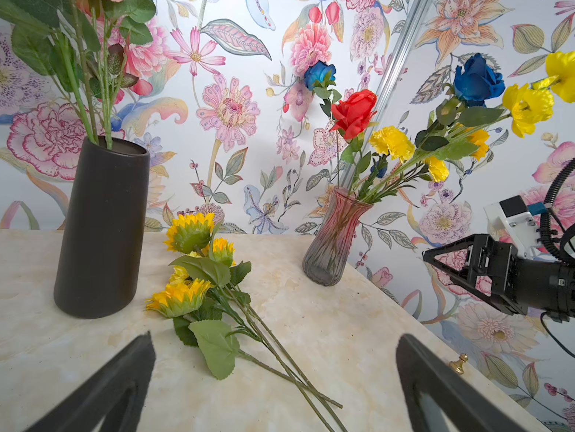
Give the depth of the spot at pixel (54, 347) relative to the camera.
27.3 centimeters

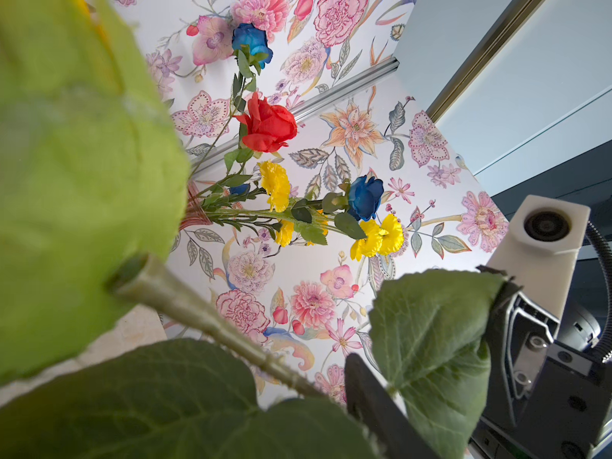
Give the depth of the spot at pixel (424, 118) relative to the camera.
85.8 centimeters

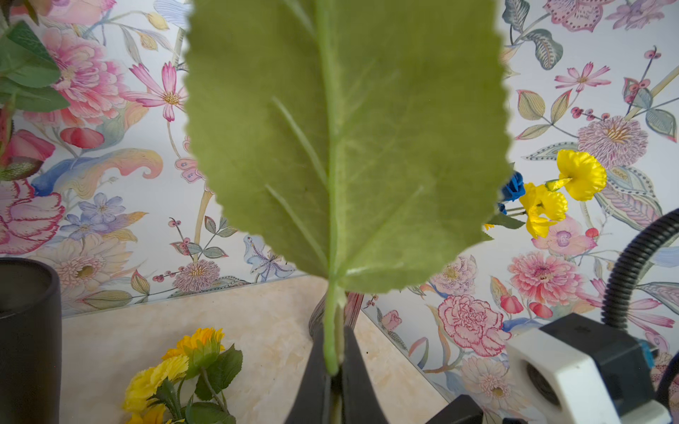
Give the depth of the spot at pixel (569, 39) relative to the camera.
52.6 centimeters

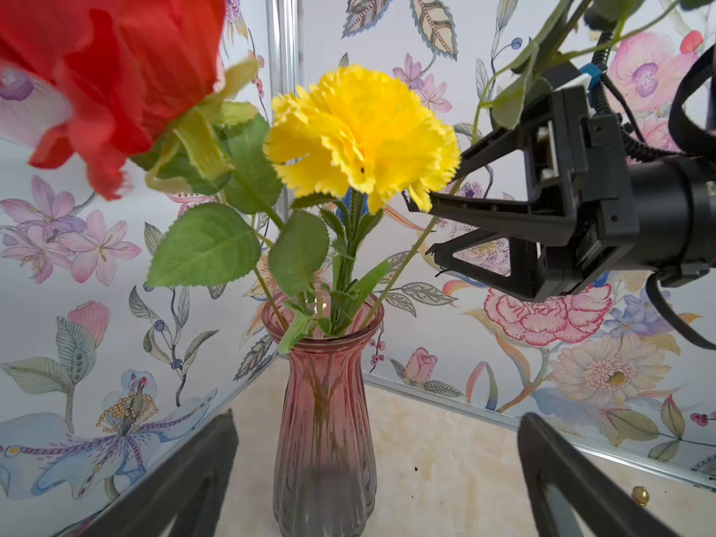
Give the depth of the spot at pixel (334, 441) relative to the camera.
25.8 centimeters

